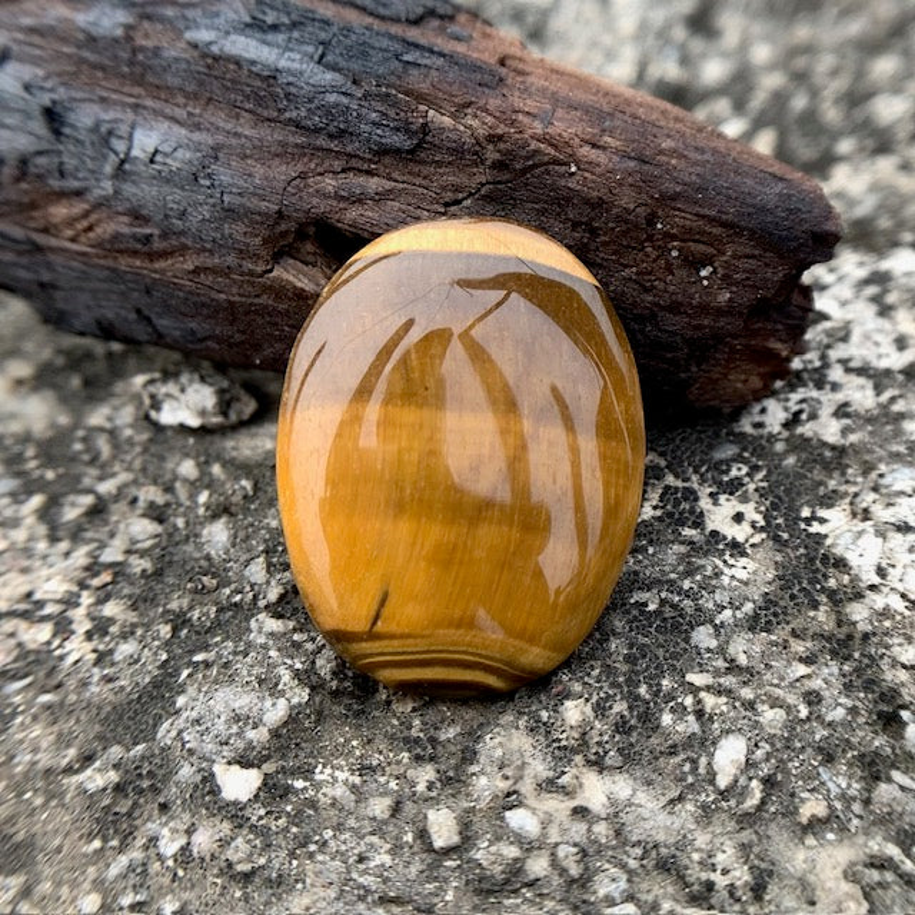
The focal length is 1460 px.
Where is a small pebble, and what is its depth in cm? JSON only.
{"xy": [729, 759], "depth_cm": 11.3}
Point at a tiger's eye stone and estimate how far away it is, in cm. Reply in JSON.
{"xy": [458, 455], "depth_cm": 11.3}
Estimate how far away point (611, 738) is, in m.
0.12
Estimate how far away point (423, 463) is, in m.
0.11
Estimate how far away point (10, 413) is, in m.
0.15
